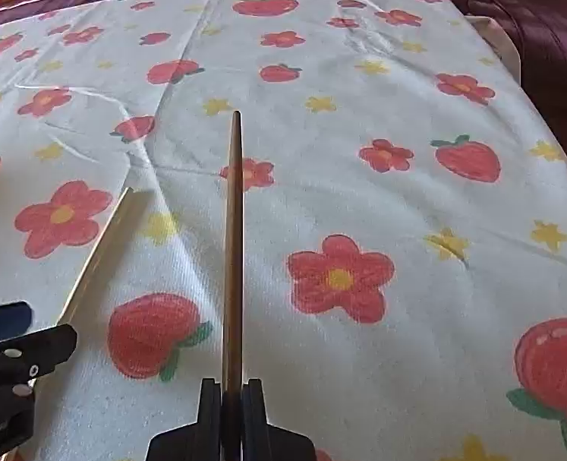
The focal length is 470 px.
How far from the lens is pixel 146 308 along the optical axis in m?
0.229

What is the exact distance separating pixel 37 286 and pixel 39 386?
2.63 inches

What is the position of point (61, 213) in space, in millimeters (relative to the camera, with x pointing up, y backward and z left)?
(14, -284, 145)

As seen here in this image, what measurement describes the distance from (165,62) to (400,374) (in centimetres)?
36.3

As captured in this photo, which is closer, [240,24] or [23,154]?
[23,154]

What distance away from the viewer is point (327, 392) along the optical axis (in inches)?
7.75

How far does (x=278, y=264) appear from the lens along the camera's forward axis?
24.7cm

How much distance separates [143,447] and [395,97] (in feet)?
1.034

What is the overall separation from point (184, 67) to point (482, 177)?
0.282 m

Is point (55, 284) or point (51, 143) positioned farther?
point (51, 143)

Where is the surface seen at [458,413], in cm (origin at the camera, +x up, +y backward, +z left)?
(-7.8, -18.6, -8.0)

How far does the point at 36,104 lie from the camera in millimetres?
397

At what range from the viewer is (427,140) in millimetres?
325

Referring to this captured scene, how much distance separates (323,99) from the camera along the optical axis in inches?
14.32

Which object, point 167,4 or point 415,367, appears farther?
point 167,4

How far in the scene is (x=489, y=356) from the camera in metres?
0.205

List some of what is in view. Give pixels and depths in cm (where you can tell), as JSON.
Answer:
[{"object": "pale chopstick", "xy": [94, 257], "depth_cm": 25.4}, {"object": "dark brown chopstick", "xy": [234, 239]}]

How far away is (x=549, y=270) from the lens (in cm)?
24.1
